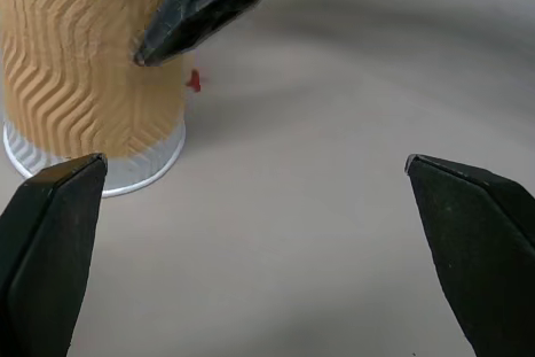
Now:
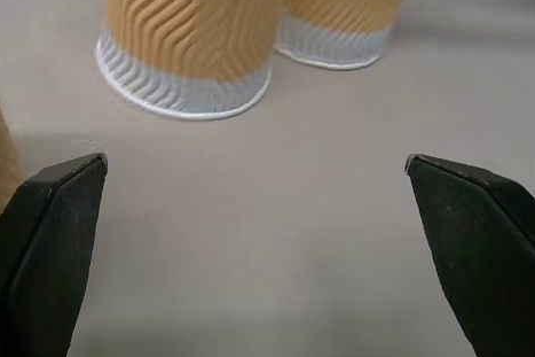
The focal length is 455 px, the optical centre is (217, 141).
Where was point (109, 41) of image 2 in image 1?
[14, 133]
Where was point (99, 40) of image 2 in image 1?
[4, 129]
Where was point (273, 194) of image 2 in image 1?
[201, 257]
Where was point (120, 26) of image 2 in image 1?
[23, 121]
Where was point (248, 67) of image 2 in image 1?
[158, 136]
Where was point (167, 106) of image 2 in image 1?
hidden
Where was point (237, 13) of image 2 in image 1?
[136, 95]
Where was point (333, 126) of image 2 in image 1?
[249, 173]
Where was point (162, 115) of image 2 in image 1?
hidden
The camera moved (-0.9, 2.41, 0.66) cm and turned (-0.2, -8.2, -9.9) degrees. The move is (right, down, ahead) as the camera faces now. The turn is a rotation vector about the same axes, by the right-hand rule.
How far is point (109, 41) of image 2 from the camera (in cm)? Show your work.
In image 1: (14, 133)
Lens distortion: small
With the camera's turn undone = (14, 133) rotated by (0.2, 8.2, 9.9) degrees = (92, 104)
Shift in y = 104 - 41 = 63 px
Pixels from centre = 104 - 141 = -37 px
Depth = (focal length * move down - pixels from centre * move ahead) / shift = (455 * 2.41 - (-37) * 0.66) / 63 = (1096.55 - (-24.42)) / 63 = 1120.97 / 63 = 17.8 cm
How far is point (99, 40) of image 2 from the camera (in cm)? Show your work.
In image 1: (4, 129)
Lens distortion: small
With the camera's turn undone = (4, 129) rotated by (0.2, 8.2, 9.9) degrees = (84, 99)
Shift in y = 99 - 40 = 59 px
Pixels from centre = 99 - 141 = -42 px
Depth = (focal length * move down - pixels from centre * move ahead) / shift = (455 * 2.41 - (-42) * 0.66) / 59 = (1096.55 - (-27.72)) / 59 = 1124.27 / 59 = 19.1 cm
